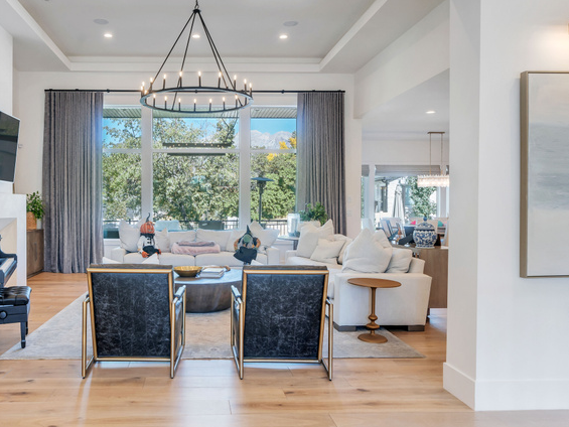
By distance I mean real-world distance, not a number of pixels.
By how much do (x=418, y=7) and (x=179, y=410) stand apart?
4964 millimetres

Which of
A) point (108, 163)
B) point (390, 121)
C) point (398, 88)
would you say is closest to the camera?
point (398, 88)

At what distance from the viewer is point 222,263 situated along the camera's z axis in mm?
6701

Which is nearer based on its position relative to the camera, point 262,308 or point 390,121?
point 262,308

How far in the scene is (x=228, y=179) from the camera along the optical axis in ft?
30.3

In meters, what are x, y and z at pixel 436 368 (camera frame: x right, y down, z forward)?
(1.09, 1.13, 4.10)

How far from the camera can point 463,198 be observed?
3528 millimetres

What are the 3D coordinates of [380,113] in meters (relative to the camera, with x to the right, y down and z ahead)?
(1.46, -1.57, 8.86)

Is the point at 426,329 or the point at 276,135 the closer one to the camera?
the point at 426,329

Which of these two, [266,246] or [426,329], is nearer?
[426,329]

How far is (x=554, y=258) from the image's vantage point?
3375 millimetres

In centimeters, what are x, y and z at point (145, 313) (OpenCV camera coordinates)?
(-94, 67, 350)

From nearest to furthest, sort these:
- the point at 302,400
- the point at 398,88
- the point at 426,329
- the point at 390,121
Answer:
the point at 302,400
the point at 426,329
the point at 398,88
the point at 390,121

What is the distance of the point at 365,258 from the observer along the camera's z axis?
17.4 feet

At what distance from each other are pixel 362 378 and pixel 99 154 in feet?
20.4

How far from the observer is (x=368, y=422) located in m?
3.00

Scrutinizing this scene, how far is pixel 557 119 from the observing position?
11.0 ft

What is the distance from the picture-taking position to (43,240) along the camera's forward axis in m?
8.30

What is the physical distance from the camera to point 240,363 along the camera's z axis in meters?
3.63

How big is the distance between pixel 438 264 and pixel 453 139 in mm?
2744

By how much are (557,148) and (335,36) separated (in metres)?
4.91

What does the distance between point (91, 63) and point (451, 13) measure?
6.34 m

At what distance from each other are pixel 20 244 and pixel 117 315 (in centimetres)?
396
